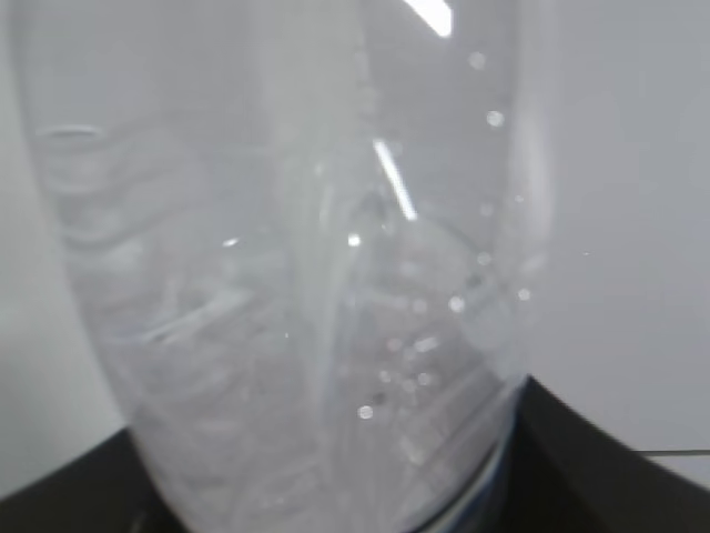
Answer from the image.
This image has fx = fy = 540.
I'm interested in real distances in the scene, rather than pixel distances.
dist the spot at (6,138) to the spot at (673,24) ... 37.9 cm
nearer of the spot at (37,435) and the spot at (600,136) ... the spot at (37,435)
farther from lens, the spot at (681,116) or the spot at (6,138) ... the spot at (681,116)
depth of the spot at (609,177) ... 36.8 cm
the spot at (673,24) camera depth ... 35.1 cm
